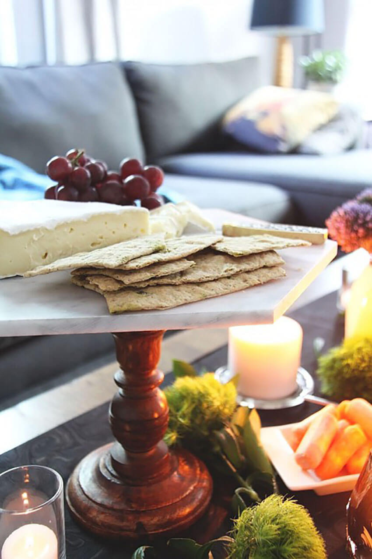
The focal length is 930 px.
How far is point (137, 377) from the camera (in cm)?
123.7
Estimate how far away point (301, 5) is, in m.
4.061
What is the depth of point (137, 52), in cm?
426.2
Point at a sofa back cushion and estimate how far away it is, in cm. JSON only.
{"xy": [187, 103], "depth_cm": 340.9}
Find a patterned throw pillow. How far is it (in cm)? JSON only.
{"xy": [278, 118], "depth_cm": 341.5}
